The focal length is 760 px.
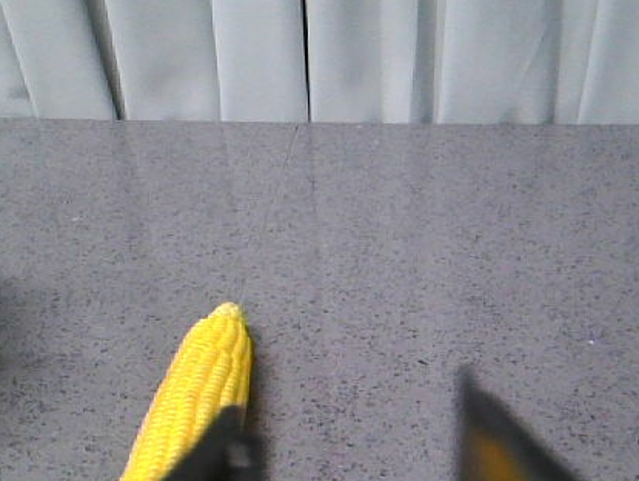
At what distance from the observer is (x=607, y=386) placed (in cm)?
43.6

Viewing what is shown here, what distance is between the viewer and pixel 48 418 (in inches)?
16.97

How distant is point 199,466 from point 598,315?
1.457 feet

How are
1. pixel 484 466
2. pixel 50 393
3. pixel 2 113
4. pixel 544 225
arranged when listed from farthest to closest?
pixel 2 113
pixel 544 225
pixel 50 393
pixel 484 466

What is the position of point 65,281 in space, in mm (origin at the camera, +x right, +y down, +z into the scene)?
(-179, 29, 543)

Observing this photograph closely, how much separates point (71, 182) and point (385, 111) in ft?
1.009

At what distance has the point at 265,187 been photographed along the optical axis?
0.653 metres

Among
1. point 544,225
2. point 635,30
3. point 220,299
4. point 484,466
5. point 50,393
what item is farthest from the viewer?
point 635,30

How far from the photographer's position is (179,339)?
0.485 meters

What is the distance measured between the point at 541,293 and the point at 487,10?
30.2 cm

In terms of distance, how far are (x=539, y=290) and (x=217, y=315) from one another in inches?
8.75

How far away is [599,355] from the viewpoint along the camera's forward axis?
45.9cm

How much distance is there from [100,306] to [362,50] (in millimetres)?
362

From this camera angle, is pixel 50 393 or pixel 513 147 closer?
pixel 50 393

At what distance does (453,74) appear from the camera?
72.6 centimetres

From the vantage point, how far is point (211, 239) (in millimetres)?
585

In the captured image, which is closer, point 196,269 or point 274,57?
point 196,269

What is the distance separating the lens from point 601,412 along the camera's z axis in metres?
0.418

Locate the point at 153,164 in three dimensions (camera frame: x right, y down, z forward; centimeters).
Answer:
(-15.1, -6.9, 69.6)

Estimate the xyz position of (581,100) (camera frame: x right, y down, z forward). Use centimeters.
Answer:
(25.4, -13.5, 73.3)

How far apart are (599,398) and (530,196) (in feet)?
0.764

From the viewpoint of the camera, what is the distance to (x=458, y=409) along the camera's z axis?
0.425 m

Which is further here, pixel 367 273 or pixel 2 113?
pixel 2 113
